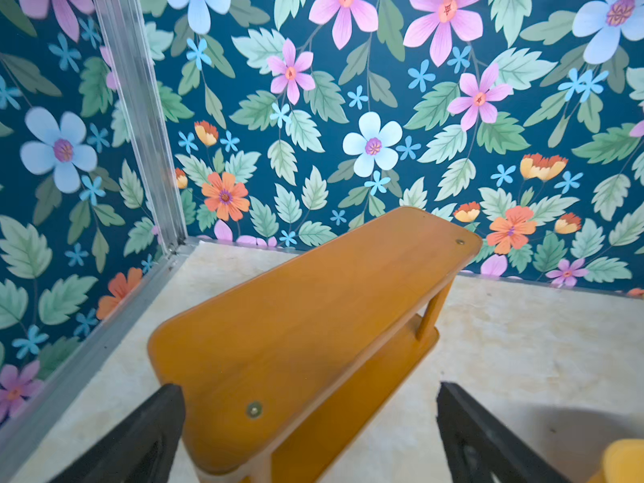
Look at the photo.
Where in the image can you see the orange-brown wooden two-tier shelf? (317,318)
